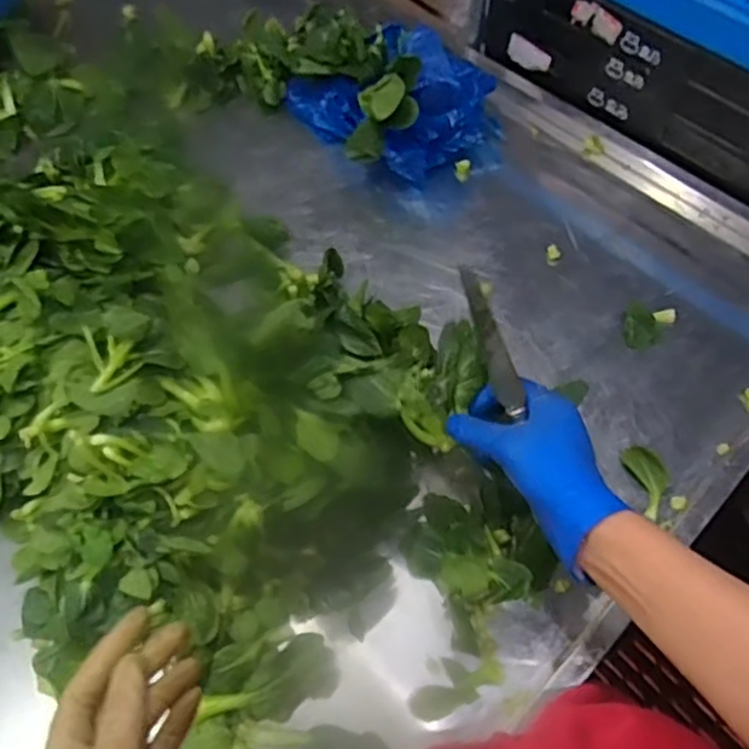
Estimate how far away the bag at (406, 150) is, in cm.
79.2
